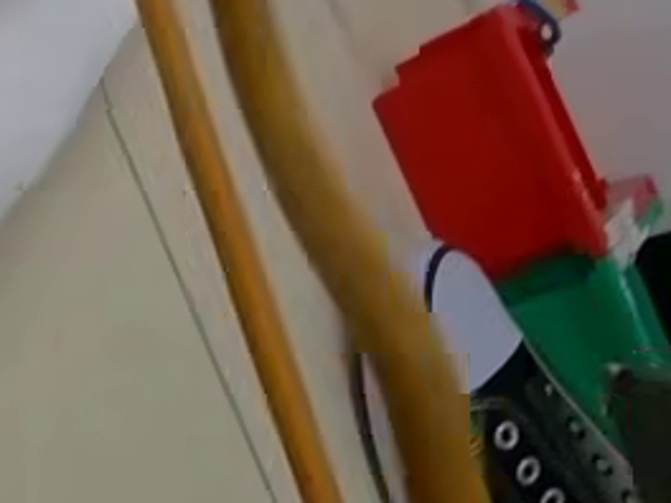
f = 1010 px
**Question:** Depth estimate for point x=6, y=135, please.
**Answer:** 236 millimeters.

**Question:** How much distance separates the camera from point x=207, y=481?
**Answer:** 291 millimeters.

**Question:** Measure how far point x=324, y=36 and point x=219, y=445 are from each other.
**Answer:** 217 millimeters.

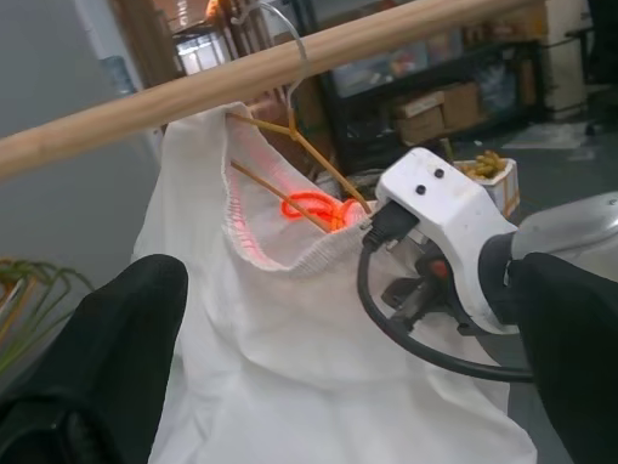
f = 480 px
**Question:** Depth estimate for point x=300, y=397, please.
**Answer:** 366 millimeters.

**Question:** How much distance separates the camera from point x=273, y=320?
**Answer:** 365 millimeters.

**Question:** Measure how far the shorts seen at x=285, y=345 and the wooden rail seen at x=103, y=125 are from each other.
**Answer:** 201 millimeters.

